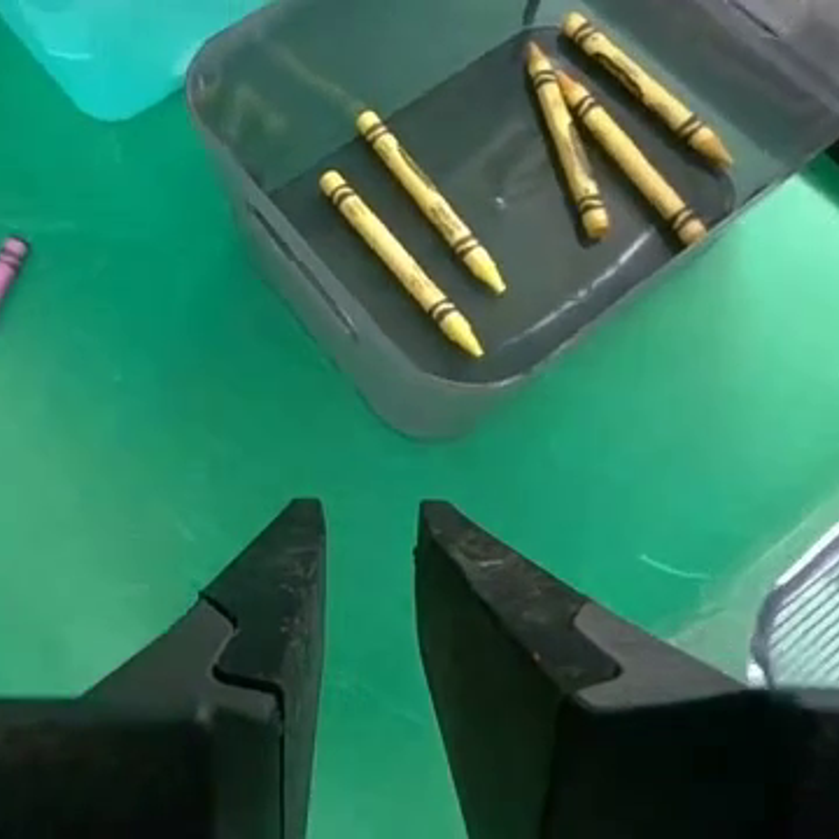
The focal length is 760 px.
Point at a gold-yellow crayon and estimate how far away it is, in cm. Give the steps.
Location: (346, 199)
Opposite edges: (323, 175), (481, 355)
Apparent span = √((481 - 323)² + (355 - 175)²) = 240 px
Physical span ≈ 9.4 cm
Distance from the camera = focal length × physical span / apparent span = 760 × 9.4 / 240 = 29.8 cm
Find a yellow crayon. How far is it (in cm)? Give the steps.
Location: (588, 113)
Opposite edges: (558, 74), (698, 239)
Apparent span = √((698 - 558)² + (239 - 74)²) = 216 px
Physical span ≈ 8.8 cm
Distance from the camera = focal length × physical span / apparent span = 760 × 8.8 / 216 = 31.0 cm
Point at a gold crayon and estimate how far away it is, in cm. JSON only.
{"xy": [686, 131], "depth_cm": 30.2}
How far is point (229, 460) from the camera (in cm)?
27.2
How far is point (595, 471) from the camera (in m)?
0.270
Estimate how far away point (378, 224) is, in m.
0.288
